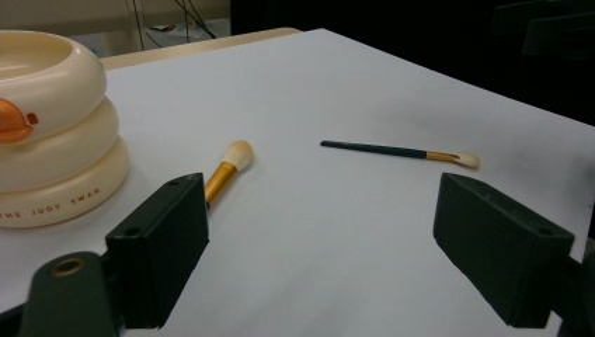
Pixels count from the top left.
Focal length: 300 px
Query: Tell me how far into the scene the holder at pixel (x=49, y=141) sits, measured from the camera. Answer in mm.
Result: 169 mm
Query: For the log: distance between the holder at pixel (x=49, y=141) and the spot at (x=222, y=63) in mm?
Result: 310 mm
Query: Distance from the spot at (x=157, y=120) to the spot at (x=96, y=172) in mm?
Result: 120 mm
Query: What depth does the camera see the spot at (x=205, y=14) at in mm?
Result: 1633 mm
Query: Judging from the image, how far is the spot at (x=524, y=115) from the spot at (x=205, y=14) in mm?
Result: 1644 mm
